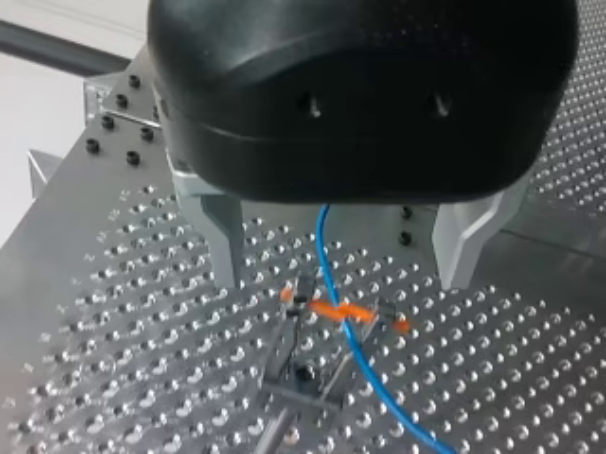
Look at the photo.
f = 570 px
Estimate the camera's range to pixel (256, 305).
365 mm.
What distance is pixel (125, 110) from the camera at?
461 mm.
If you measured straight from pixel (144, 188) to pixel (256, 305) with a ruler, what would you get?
122 mm.
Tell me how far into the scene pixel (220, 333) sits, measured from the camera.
343 mm.
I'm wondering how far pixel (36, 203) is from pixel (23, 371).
123 mm.
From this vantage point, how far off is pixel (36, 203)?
376 mm.
